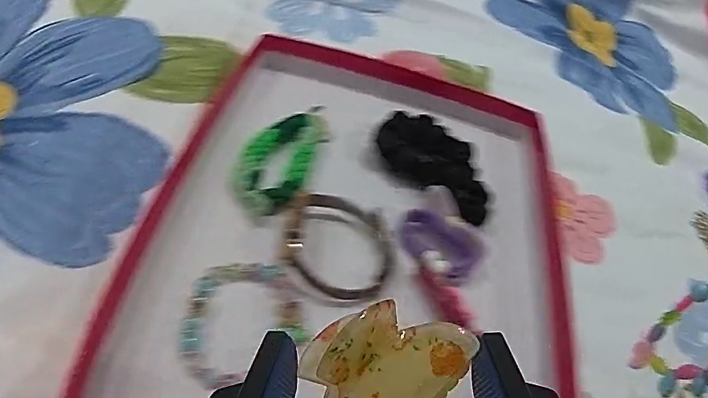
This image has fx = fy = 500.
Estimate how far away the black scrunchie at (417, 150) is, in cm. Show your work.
True size: about 8.0 cm
Opposite edges: (380, 125), (487, 194)
Size in pixels = sqrt((487 - 380)^2 + (194 - 125)^2) = 127 px
Depth = focal length * true size / size in pixels = 500 * 8.0 / 127 = 31.5 cm
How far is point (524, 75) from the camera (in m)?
0.415
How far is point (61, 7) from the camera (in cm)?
28.5
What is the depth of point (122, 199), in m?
0.232
